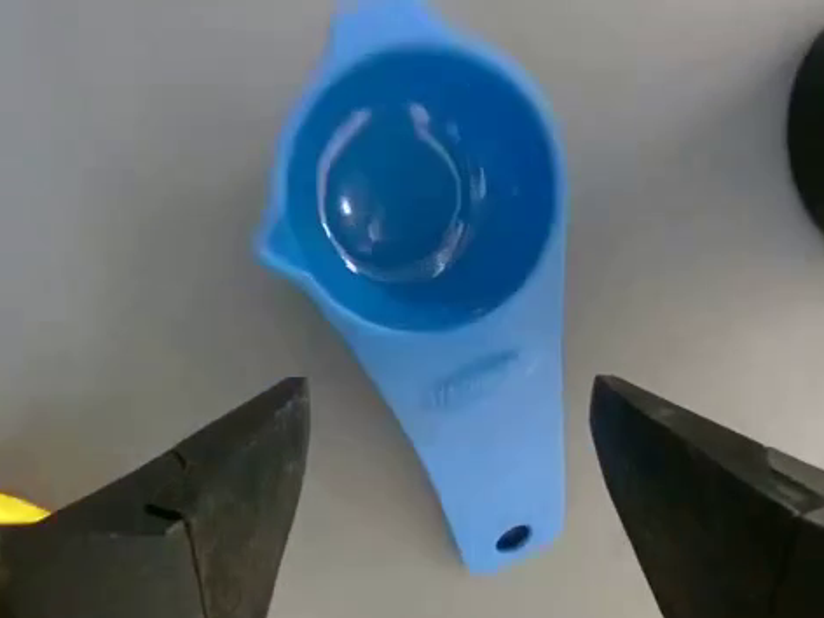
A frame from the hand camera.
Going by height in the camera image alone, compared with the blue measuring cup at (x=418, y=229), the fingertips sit lower.
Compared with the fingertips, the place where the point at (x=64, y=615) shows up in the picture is lower.
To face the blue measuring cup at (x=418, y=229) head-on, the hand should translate 9 millimeters left and 28 millimeters up.
